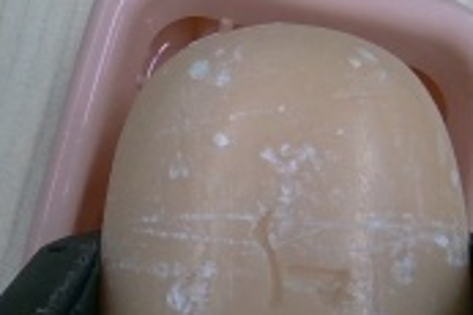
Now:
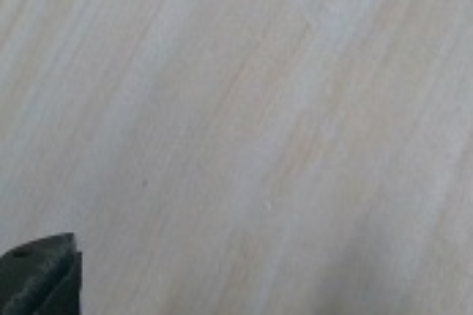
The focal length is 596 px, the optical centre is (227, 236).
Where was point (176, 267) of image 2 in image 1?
out of view
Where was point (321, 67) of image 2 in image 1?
out of view
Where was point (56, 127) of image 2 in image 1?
out of view
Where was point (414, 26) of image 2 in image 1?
out of view
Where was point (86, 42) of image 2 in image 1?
out of view
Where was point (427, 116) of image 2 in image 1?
out of view
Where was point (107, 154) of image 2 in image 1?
out of view
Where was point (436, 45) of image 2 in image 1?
out of view
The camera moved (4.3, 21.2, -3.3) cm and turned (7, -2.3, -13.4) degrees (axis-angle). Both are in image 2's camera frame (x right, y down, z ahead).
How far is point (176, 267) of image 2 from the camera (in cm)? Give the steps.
Same point in image 1: out of view, so can't triangulate
Estimated depth ≈ 13.8 cm
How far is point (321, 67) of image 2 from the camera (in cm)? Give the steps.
Same point in image 1: out of view, so can't triangulate
Estimated depth ≈ 14.6 cm
